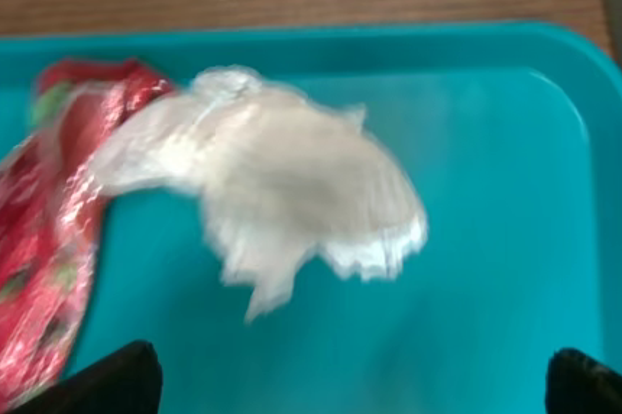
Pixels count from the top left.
If the photo were flipped horizontally, which side would the red wrapper be on, left or right? -> right
If this photo were flipped left to right, which half would the red wrapper appear in, left or right? -> right
